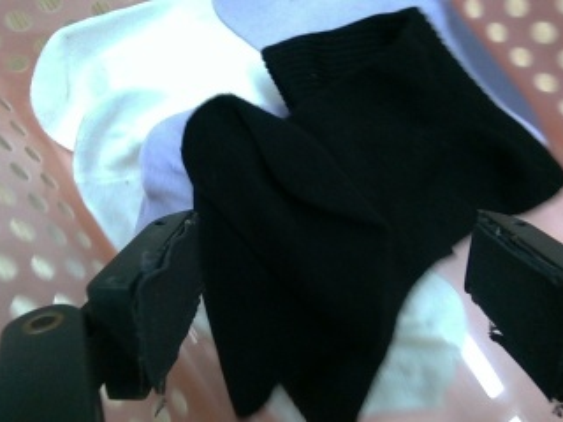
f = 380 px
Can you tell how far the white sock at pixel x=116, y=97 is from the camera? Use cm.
~17.1 cm.
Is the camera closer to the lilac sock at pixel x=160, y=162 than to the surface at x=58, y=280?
No.
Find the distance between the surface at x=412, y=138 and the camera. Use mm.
~158 mm.
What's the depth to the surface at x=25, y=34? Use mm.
~170 mm.
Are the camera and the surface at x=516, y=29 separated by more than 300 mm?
No.
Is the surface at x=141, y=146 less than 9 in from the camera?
Yes.
